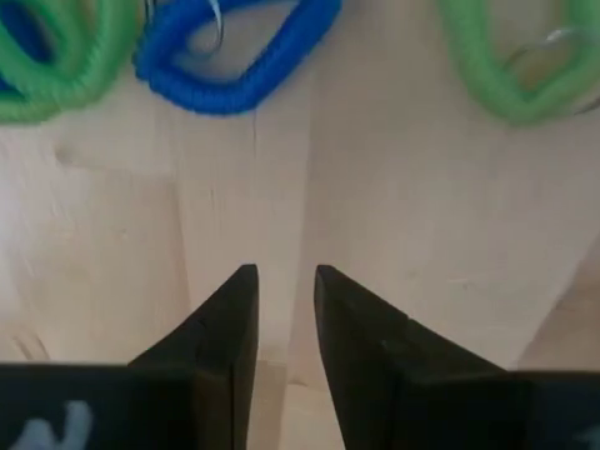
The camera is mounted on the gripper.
Seen from the wrist camera, the green keychain near (524, 106) is offset from the fingertips by 7 centimeters right.
Relative to the end effector, the blue keychain near (201, 95) falls on the left.
For the fingertips to be even with the blue keychain near (201, 95), the arm must advance 4 centimeters.
In the pointing direction, the distance still to close between the jaws and the green keychain near (524, 106) is 2 centimeters.
